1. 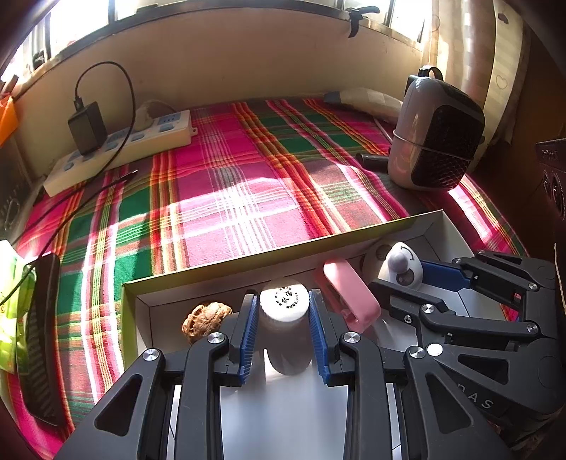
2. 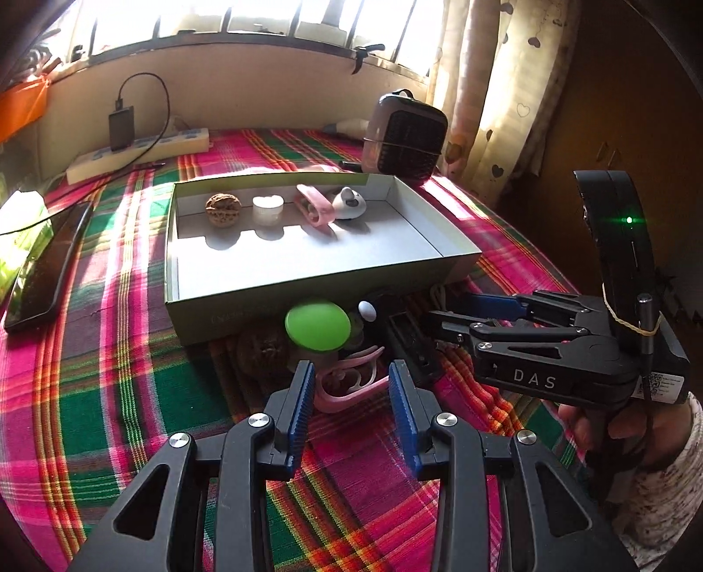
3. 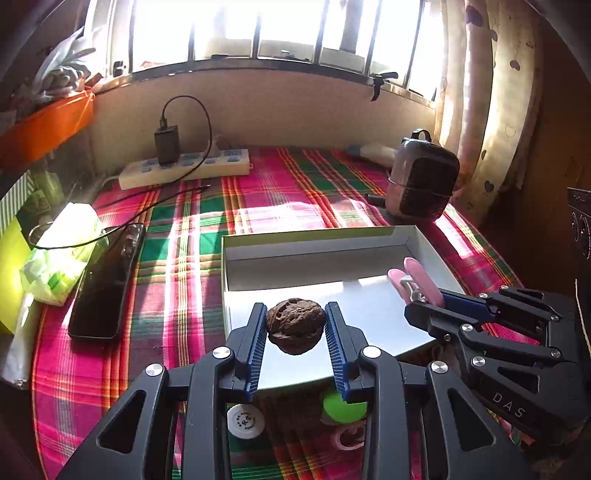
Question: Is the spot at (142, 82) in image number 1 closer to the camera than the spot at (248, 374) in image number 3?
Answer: no

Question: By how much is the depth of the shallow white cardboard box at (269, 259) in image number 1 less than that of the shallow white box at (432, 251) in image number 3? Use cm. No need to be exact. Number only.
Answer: 12

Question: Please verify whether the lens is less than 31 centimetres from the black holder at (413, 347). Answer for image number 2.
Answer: yes

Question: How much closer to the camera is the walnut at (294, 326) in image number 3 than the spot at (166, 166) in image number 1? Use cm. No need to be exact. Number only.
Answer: 11

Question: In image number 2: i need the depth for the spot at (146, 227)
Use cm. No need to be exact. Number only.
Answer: 19

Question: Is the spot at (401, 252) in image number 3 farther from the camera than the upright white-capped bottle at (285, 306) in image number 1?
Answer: yes

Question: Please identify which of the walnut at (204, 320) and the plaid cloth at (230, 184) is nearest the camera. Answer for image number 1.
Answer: walnut

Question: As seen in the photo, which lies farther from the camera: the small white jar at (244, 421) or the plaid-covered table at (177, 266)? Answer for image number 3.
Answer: plaid-covered table

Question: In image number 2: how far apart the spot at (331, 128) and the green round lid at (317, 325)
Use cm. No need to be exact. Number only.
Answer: 52

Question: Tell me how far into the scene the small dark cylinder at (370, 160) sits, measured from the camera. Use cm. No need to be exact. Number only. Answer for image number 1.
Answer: 23

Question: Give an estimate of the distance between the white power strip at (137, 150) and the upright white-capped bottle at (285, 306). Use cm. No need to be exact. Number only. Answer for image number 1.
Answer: 26

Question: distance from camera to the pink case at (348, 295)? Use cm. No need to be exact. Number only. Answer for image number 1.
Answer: 12

